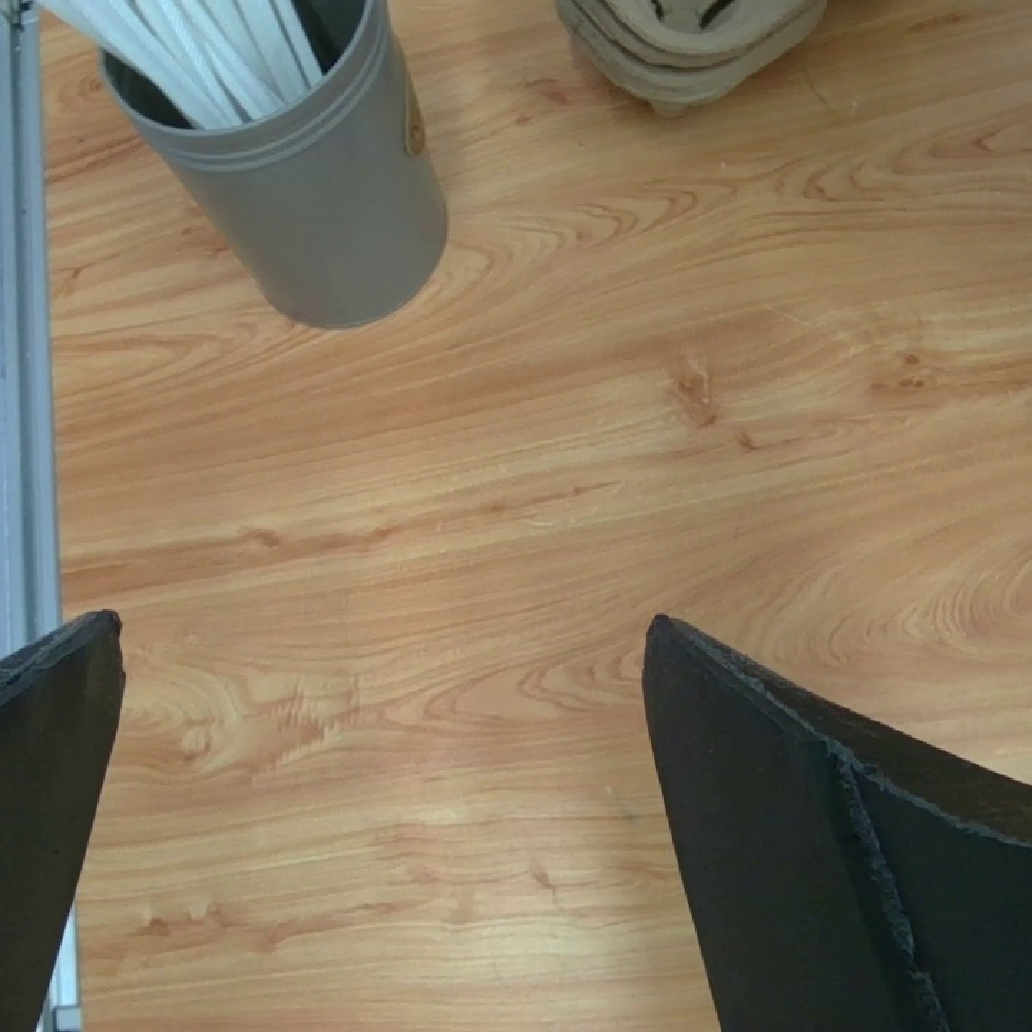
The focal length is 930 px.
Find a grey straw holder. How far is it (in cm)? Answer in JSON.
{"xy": [311, 181], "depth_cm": 35.7}
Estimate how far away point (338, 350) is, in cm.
46.9
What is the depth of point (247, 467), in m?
0.466
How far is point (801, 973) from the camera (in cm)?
9.2
